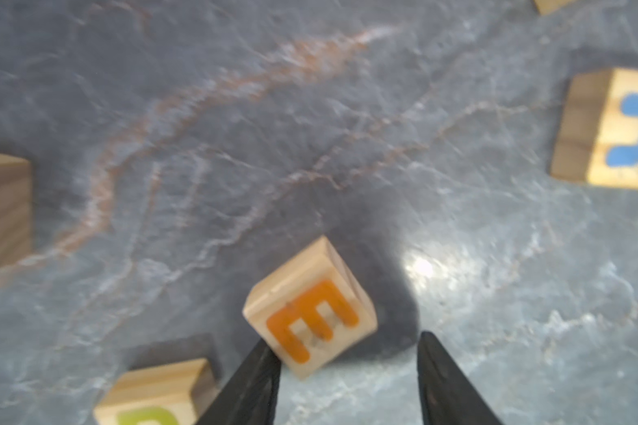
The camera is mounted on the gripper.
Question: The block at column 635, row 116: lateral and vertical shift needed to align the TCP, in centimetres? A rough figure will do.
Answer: 8 centimeters right, 7 centimeters up

